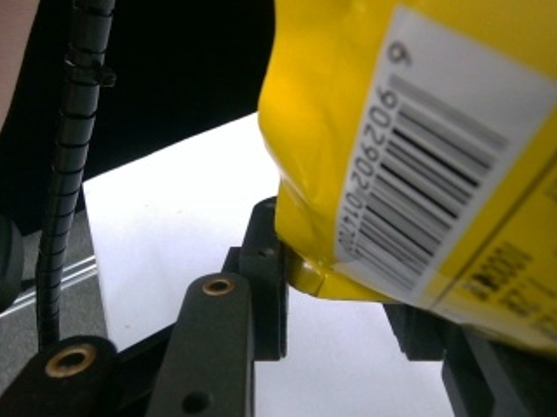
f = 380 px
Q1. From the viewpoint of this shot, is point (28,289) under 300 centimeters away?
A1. yes

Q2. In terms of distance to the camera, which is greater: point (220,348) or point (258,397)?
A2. The farther one is point (258,397).

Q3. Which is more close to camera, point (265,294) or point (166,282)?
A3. Point (265,294) is the nearer one.

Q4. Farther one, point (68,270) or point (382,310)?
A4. The more distant is point (68,270).

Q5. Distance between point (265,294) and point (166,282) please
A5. Close to 19.1 centimeters.

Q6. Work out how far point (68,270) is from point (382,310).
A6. Roughly 120.2 centimeters.

